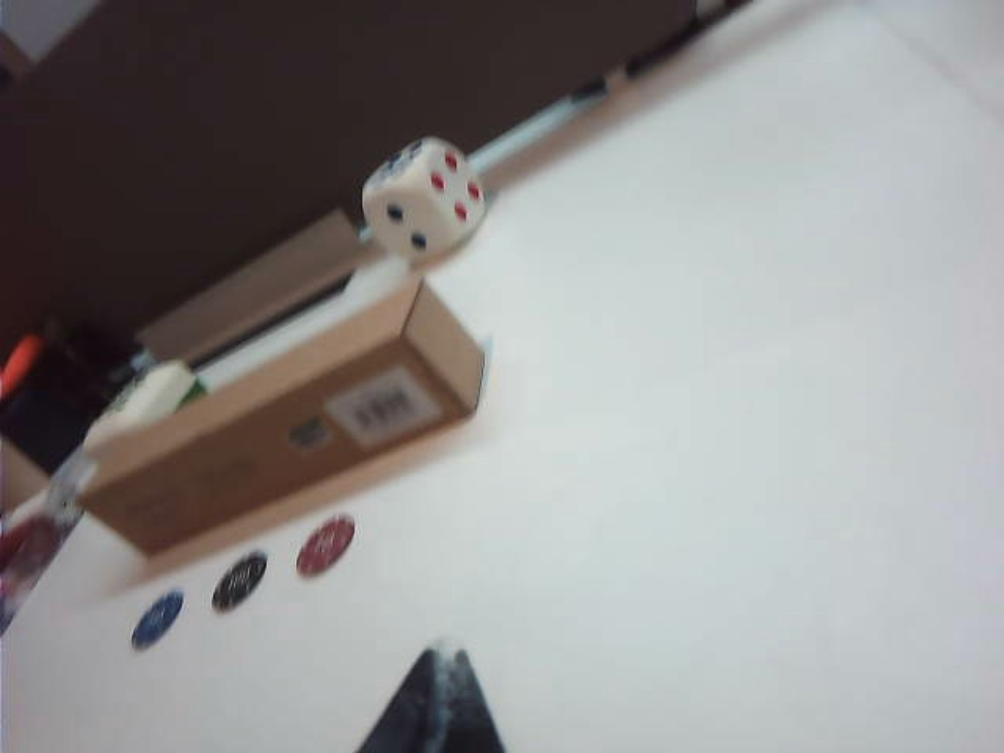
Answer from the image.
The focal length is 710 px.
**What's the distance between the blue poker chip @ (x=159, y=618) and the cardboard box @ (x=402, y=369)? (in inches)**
8.7 inches

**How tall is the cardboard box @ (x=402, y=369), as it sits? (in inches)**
2.6 inches

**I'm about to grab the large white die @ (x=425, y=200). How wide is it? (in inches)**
4.1 inches

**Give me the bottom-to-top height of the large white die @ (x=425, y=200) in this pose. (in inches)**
3.1 inches

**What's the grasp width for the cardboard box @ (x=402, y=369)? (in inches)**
3.1 inches

